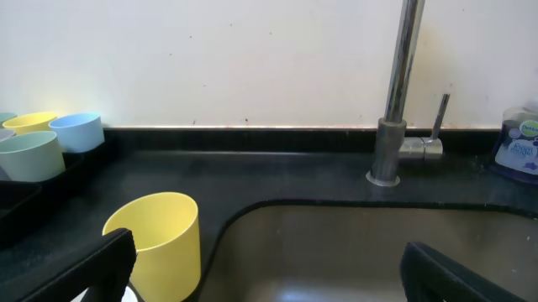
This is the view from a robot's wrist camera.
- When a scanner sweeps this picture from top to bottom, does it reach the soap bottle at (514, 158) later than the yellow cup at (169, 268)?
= no
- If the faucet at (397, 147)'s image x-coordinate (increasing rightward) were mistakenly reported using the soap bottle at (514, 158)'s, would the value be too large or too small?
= too large
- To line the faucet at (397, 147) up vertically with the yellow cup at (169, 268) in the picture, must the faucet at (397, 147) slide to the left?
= yes
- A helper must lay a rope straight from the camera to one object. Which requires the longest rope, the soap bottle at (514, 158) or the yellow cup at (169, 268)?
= the soap bottle
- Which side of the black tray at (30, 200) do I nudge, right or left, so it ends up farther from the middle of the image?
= right
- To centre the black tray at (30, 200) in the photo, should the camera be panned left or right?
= left
